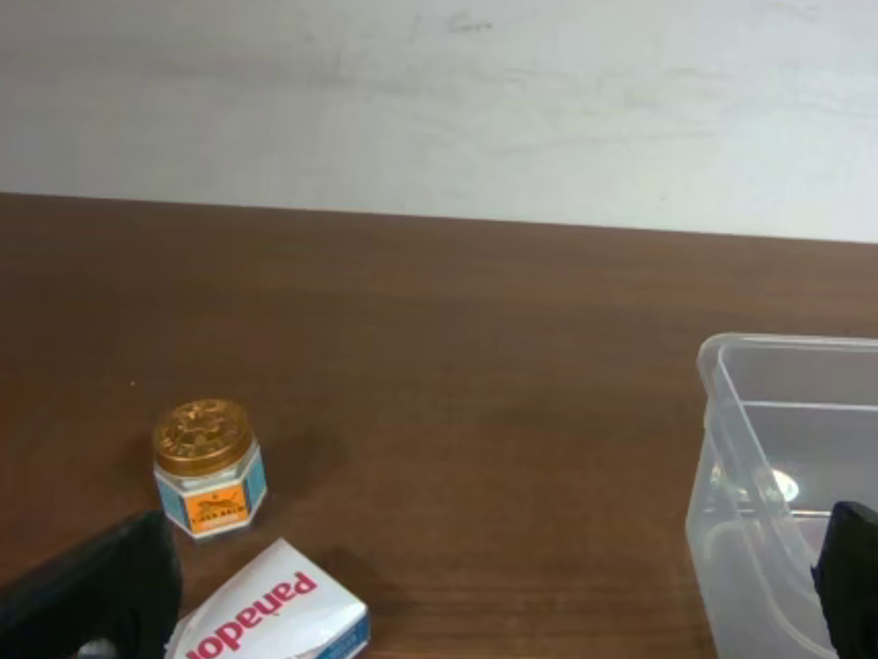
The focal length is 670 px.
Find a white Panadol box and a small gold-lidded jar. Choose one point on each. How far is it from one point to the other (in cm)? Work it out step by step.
White Panadol box: pixel (269, 612), depth ≈ 22.9 cm
Small gold-lidded jar: pixel (211, 471), depth ≈ 27.2 cm
Difference in the image plane ≈ 5.5 cm
Depth difference = 27.2 - 22.9 = 4.3 cm
Distance = √(difference in the image plane² + depth difference²) = √(5.5² + 4.3²) = 7.0 cm
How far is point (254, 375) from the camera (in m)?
0.397
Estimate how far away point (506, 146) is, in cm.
60.0
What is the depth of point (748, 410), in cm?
28.7
